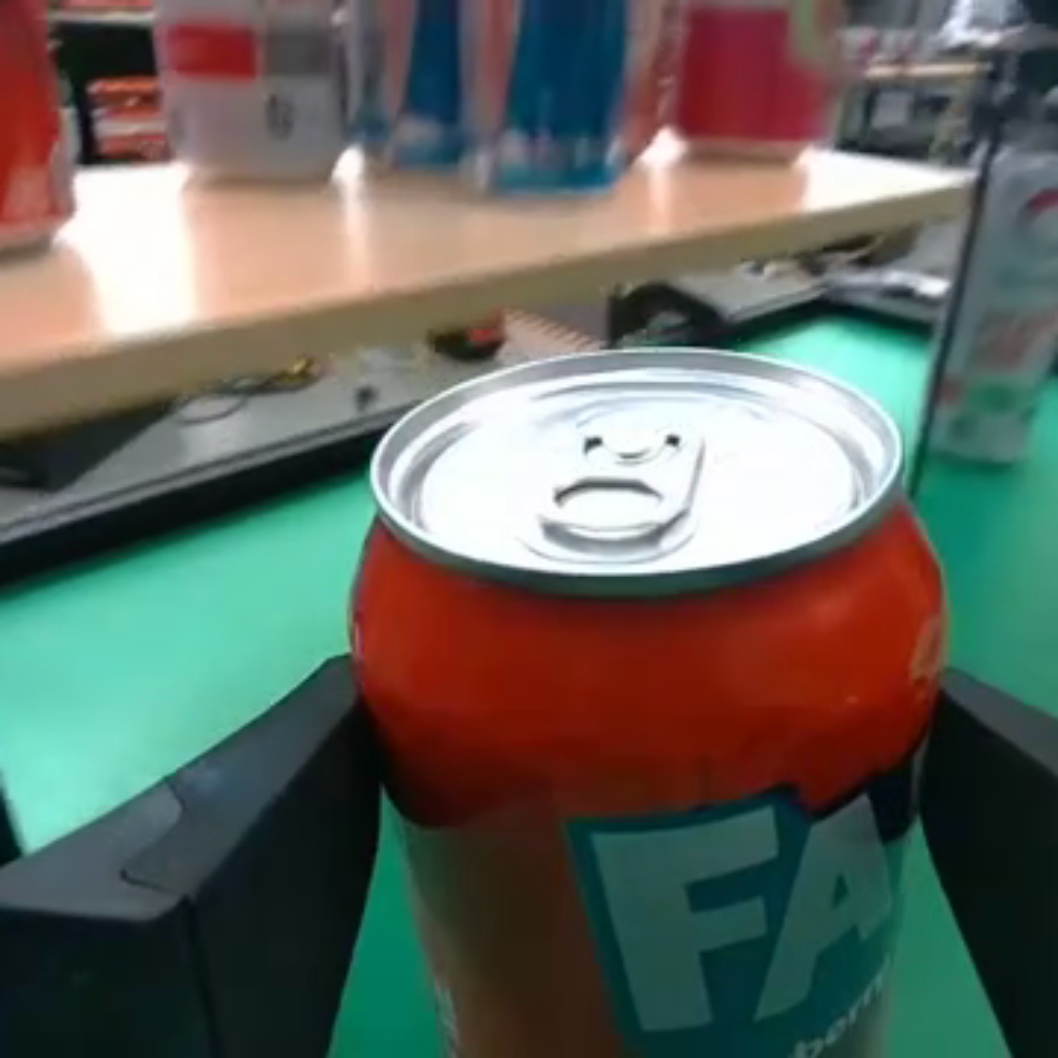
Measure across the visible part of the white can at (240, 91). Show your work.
Real size ≈ 5.6 cm
Opposite edges: (163, 91), (342, 91)
Apparent size = 342 - 163 = 179 px
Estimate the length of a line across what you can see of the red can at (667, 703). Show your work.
Real size ≈ 5.2 cm
Opposite edges: (368, 703), (933, 703)
Apparent size = 933 - 368 = 565 px
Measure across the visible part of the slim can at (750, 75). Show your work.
Real size ≈ 6.2 cm
Opposite edges: (682, 70), (835, 82)
Apparent size = √((835 - 682)² + (82 - 70)²) = 153 px
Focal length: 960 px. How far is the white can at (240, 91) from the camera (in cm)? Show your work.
Distance from the camera = focal length · real size / apparent size = 960 · 5.6 / 179 = 30.0 cm
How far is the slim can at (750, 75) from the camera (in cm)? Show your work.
Distance from the camera = focal length · real size / apparent size = 960 · 6.2 / 153 = 38.9 cm
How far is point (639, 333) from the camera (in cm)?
62.0
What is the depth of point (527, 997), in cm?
9.4
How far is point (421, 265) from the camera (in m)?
0.23
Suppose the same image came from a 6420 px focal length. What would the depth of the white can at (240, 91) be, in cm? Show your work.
Distance from the camera = focal length · real size / apparent size = 6420 · 5.6 / 179 = 200.8 cm
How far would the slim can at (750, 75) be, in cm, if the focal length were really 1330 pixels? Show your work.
Distance from the camera = focal length · real size / apparent size = 1330 · 6.2 / 153 = 53.9 cm
